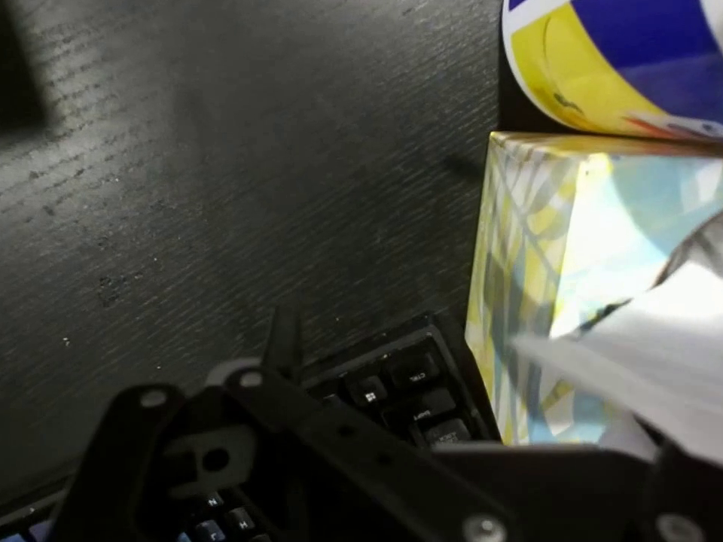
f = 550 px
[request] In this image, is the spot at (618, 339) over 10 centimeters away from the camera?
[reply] Yes
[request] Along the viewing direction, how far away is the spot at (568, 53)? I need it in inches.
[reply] Roughly 7.4 inches
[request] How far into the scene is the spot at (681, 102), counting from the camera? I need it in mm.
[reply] Roughly 140 millimeters
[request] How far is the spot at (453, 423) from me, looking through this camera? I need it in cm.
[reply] Roughly 27.5 centimeters
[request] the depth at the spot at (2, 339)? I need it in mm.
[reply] Roughly 313 millimeters
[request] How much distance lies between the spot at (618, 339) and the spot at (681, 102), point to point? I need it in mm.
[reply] Roughly 63 millimeters
